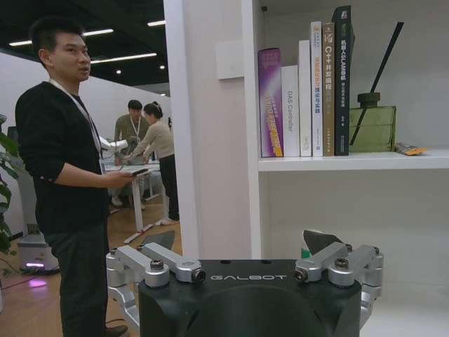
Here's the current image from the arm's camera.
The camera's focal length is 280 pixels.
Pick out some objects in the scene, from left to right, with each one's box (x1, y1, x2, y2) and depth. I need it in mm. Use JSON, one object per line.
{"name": "white box", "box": [215, 40, 243, 79], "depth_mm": 713}
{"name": "purple book", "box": [258, 48, 283, 157], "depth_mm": 519}
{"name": "white book", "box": [281, 65, 300, 157], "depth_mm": 515}
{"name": "white book", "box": [298, 40, 311, 157], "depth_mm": 500}
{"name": "white book", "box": [310, 22, 323, 157], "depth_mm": 491}
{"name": "brown book", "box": [322, 23, 335, 157], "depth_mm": 483}
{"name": "black book", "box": [332, 6, 354, 156], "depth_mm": 479}
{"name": "green glass bottle", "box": [349, 93, 396, 152], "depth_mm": 546}

